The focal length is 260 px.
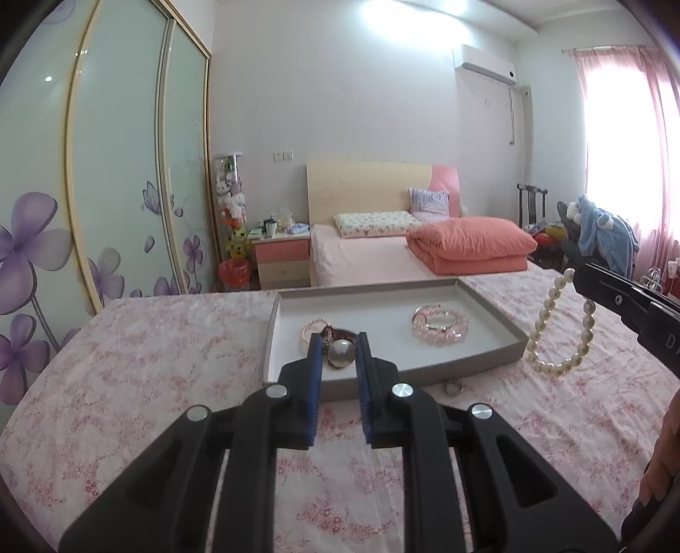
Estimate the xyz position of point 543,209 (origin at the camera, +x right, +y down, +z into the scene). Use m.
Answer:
(2.167, -0.717, 2.076)

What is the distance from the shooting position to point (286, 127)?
1.963 metres

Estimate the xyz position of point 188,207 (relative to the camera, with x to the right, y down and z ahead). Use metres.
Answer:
(-1.083, -0.503, 1.601)

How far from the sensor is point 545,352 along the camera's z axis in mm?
277

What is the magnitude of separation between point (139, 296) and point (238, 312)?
3.279 ft

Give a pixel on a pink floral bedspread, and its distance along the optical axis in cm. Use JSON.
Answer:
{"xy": [149, 374], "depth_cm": 26.0}

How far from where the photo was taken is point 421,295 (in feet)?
1.445

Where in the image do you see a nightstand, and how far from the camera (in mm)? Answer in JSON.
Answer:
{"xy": [283, 260], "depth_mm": 2040}

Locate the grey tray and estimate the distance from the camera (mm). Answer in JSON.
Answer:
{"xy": [418, 360], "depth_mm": 301}

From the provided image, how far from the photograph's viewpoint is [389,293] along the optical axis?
43.6 cm

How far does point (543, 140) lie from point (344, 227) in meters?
2.573

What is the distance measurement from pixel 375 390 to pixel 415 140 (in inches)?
101.05

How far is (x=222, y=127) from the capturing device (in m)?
1.854

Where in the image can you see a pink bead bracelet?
[440, 328]

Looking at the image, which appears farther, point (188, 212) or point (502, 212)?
point (502, 212)

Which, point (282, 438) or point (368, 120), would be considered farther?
point (368, 120)

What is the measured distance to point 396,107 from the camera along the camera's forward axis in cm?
201.1

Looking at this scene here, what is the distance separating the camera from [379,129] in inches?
81.72

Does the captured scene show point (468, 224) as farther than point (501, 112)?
No

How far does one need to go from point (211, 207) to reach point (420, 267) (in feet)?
5.894

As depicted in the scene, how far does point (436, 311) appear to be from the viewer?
0.386m

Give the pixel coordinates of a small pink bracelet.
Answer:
(307,328)

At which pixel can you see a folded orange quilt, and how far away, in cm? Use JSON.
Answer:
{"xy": [472, 249], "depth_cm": 120.8}
